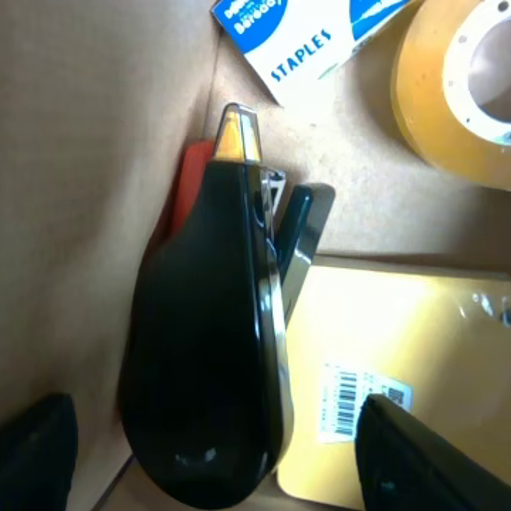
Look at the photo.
To decrease the gap between the yellow notepad at x=436, y=371 and the black stapler at x=202, y=341 by moving only the yellow notepad at x=436, y=371, do I sweep it right or left in the image?
Answer:
Left.
If I put my fingers on the left side of the black stapler at x=202, y=341, from the camera's view, are they between the black stapler at x=202, y=341 and the yellow notepad at x=436, y=371?
Answer:
No.
